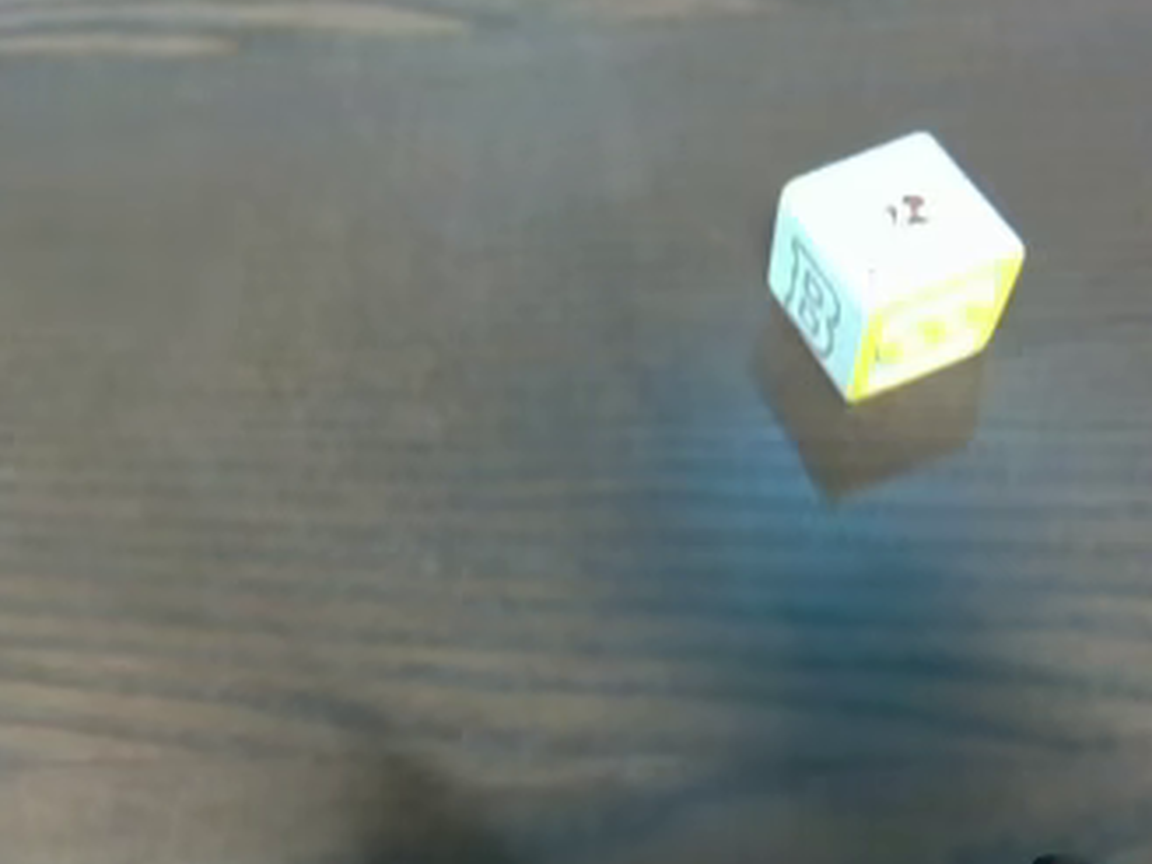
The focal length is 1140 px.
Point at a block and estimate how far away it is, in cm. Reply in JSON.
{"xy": [894, 267], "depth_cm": 19.0}
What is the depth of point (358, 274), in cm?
24.3
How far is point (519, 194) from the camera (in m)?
0.249
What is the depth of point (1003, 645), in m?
0.187
